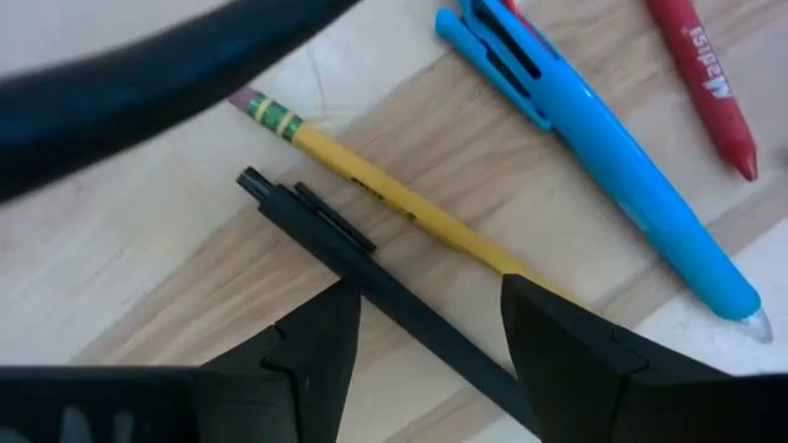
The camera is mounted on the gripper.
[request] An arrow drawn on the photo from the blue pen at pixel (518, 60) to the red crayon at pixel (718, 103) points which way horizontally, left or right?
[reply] Right.
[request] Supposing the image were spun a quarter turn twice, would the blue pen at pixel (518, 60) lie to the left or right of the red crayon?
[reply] Right.
